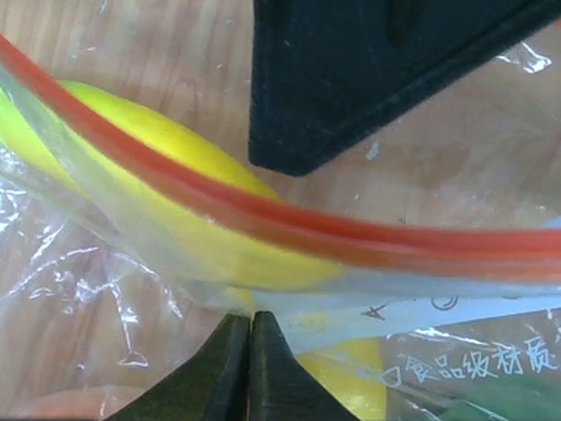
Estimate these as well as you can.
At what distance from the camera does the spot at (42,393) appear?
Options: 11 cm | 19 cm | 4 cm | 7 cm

19 cm

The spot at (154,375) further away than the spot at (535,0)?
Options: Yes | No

Yes

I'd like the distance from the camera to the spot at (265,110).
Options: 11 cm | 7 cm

11 cm

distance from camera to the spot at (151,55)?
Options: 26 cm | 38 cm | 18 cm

18 cm

